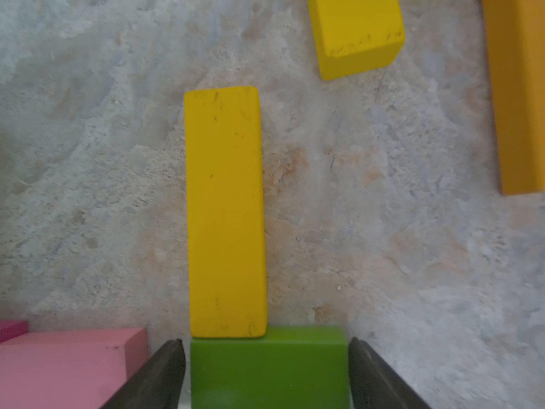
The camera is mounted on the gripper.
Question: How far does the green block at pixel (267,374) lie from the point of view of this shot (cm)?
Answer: 8.0 centimetres.

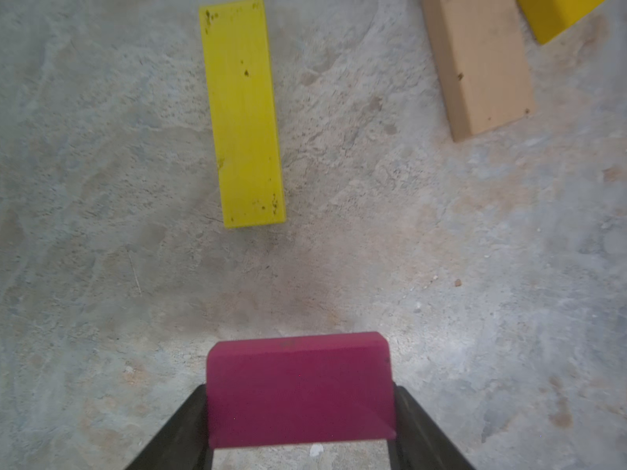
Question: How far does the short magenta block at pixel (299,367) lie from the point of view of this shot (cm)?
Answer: 7.9 centimetres.

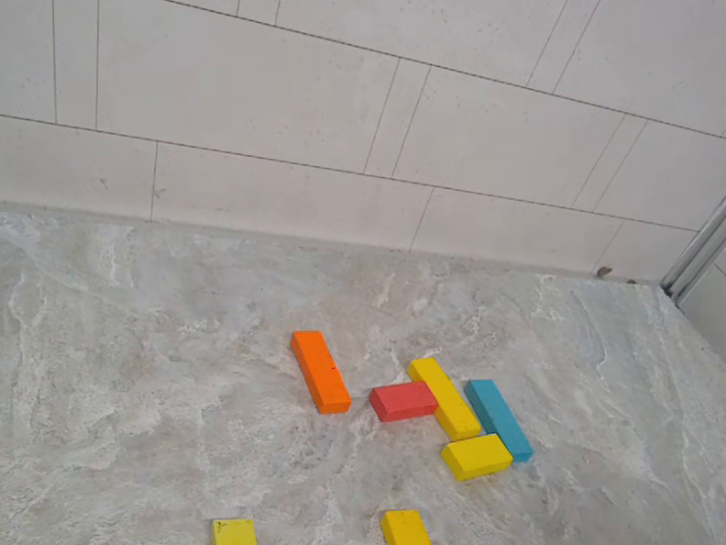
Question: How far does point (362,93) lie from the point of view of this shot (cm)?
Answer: 67.0 centimetres.

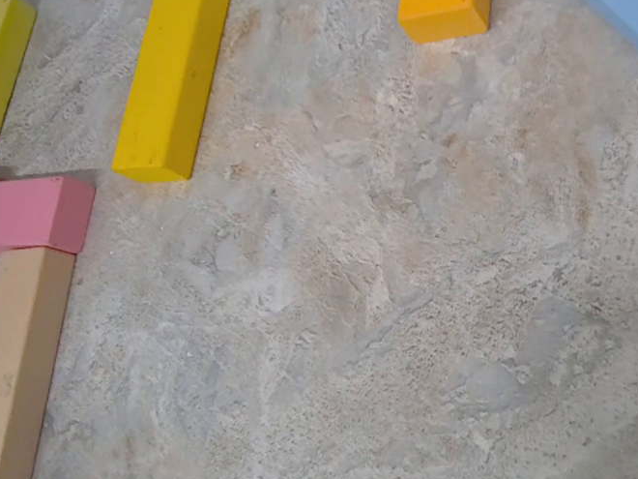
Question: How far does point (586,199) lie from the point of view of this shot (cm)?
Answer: 18.3 centimetres.

